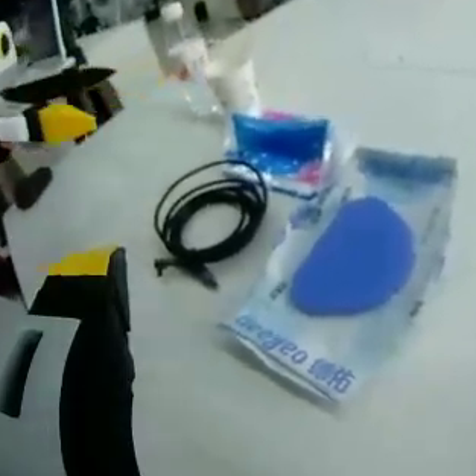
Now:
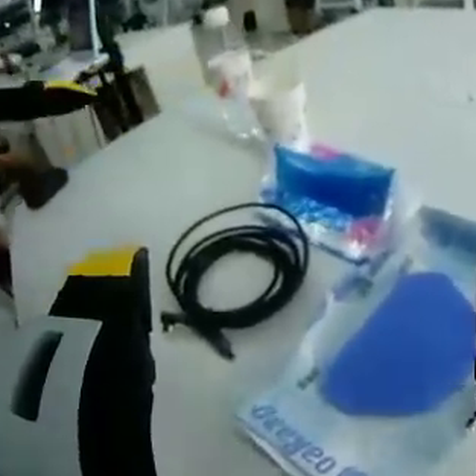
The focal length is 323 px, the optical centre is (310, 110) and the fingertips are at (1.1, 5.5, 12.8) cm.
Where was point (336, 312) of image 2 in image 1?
[294, 237]
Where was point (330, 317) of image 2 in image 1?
[289, 241]
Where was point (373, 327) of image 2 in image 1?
[325, 245]
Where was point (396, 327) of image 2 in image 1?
[344, 243]
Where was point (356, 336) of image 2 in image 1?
[312, 254]
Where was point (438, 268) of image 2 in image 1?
[374, 194]
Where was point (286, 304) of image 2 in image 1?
[253, 237]
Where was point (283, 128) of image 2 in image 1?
[238, 99]
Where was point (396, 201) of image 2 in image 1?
[334, 146]
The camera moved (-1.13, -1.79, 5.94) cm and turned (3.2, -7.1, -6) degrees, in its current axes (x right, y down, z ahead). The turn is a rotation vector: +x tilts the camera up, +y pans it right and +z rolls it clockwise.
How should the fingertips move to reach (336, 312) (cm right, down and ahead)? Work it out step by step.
In image 1: (294, 237)
Lens distortion: too large to triangulate
Estimated depth ~ 18.4 cm
Right of the camera ~ 1.7 cm
Down from the camera ~ 13.4 cm
From the fingertips = (right, down, depth) - fingertips = (1.7, 13.4, 18.4) - (1.1, 5.5, 12.8) = (0.6, 7.9, 5.6) cm
Would the fingertips close on that exact spot? no
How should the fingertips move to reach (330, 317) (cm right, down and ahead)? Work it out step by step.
In image 1: (289, 241)
Lens distortion: too large to triangulate
Estimated depth ~ 18.1 cm
Right of the camera ~ 1.3 cm
Down from the camera ~ 13.6 cm
From the fingertips = (right, down, depth) - fingertips = (1.3, 13.6, 18.1) - (1.1, 5.5, 12.8) = (0.2, 8.1, 5.3) cm
Would the fingertips close on that exact spot? no
